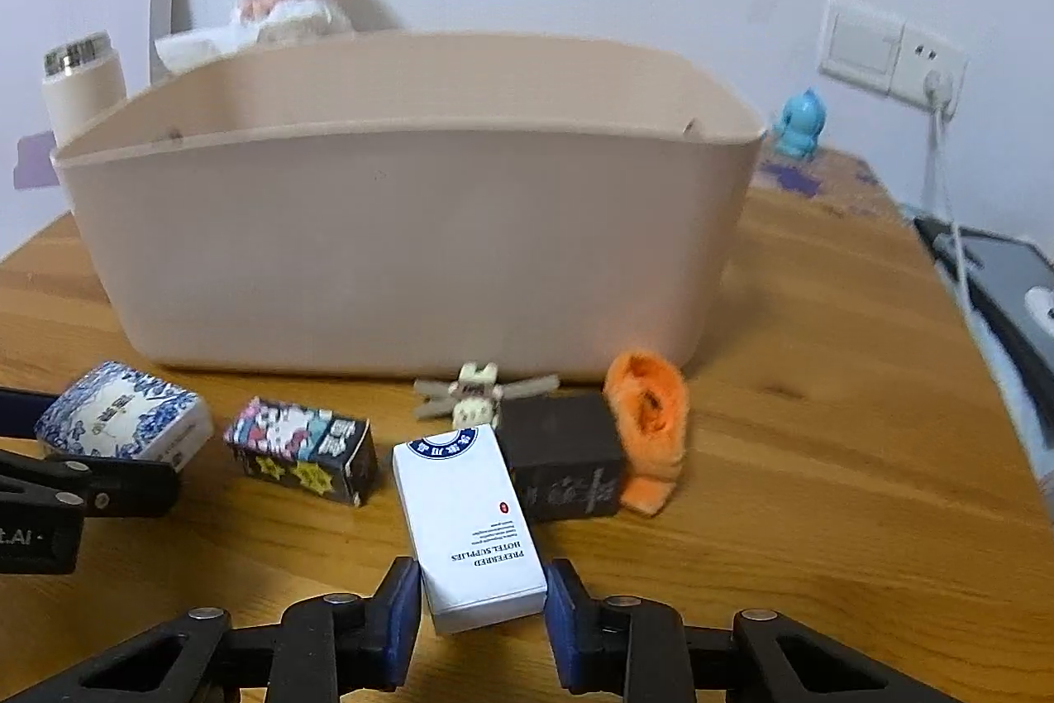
<question>Find the true width of the white box at (472, 514). Use cm.</question>
<answer>3 cm</answer>
<question>Distance from camera: which is greater, the white box at (472, 514) or the orange cloth?</question>
<answer>the orange cloth</answer>
<question>Quick one: the wall socket or the tissue pack, which is farther out from the camera?</question>
<answer>the wall socket</answer>
<question>how far the black box at (567, 461) from the white box at (472, 514)
Use cm.</question>
<answer>5 cm</answer>
<question>What's the distance between the blue figurine at (803, 126) and the tissue pack at (121, 419), in cm?</question>
<answer>60 cm</answer>
